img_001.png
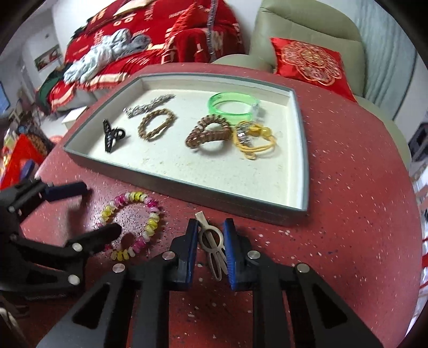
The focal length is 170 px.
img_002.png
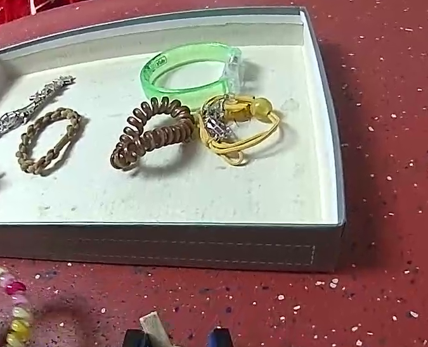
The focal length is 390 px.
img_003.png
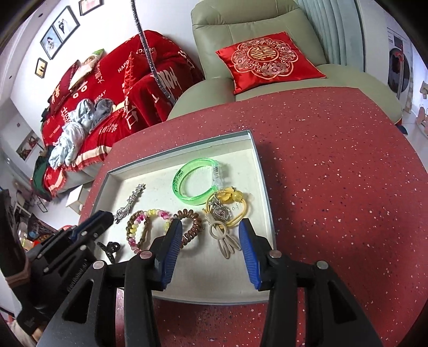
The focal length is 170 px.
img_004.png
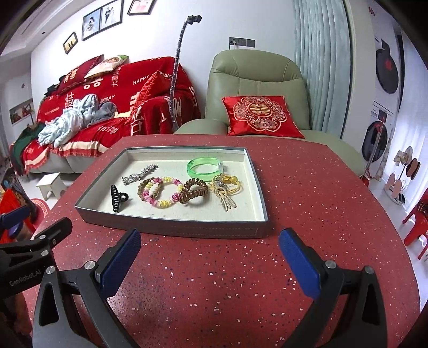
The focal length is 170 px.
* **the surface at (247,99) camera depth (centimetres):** 88.4
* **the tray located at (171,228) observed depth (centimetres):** 19.8
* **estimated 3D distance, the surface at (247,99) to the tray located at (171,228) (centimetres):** 92.6
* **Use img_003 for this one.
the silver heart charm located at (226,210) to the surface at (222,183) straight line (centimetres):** 4.3
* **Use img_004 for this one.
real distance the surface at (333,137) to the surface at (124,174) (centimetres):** 101.1
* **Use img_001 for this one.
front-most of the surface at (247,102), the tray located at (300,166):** tray located at (300,166)
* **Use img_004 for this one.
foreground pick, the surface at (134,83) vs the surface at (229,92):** surface at (229,92)
